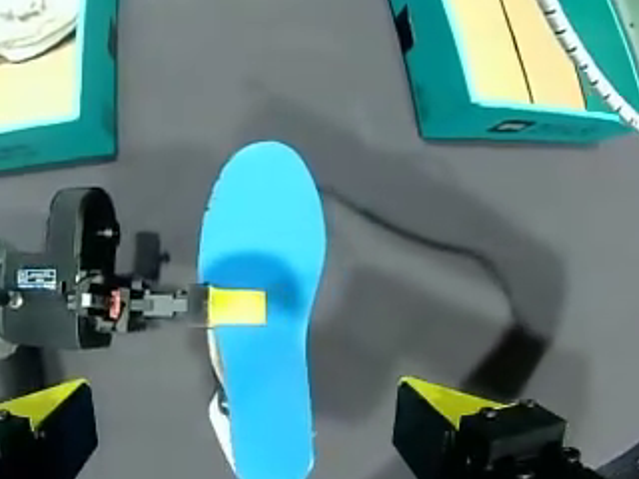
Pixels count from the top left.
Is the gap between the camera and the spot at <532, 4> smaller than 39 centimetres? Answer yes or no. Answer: no
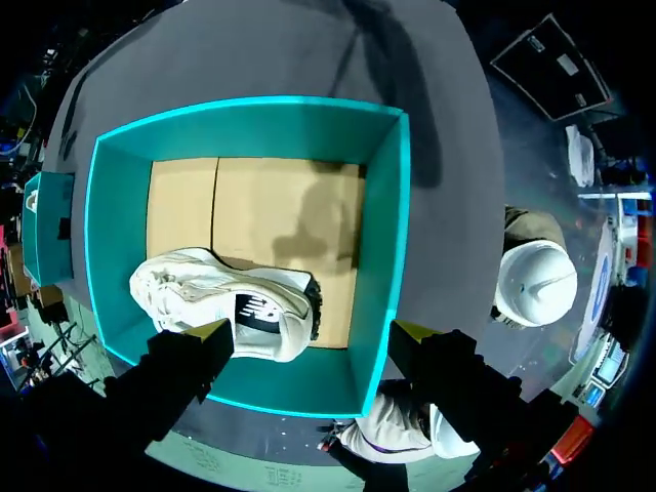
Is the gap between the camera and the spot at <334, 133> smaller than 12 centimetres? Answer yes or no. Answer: no
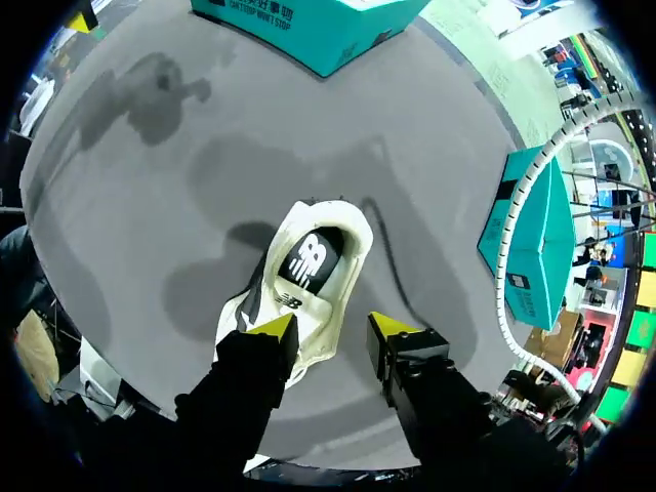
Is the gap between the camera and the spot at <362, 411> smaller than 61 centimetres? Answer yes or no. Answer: yes
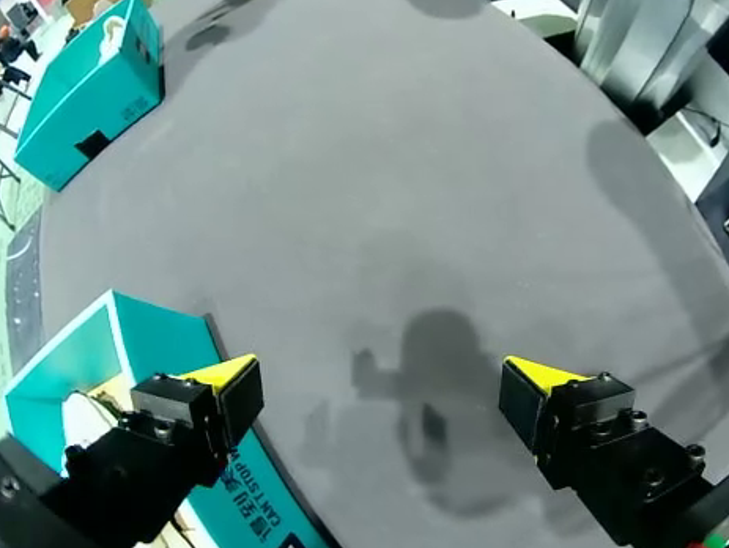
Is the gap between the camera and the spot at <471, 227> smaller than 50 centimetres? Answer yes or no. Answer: yes
